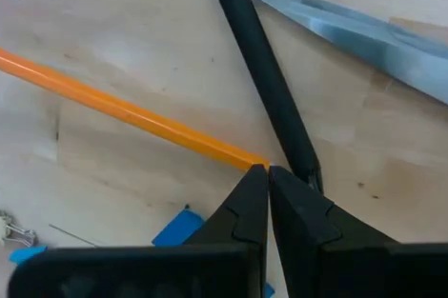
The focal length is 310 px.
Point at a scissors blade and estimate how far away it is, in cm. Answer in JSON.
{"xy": [447, 73], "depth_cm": 9.3}
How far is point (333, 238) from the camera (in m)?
0.060
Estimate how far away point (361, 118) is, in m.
0.104
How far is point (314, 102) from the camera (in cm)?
10.7
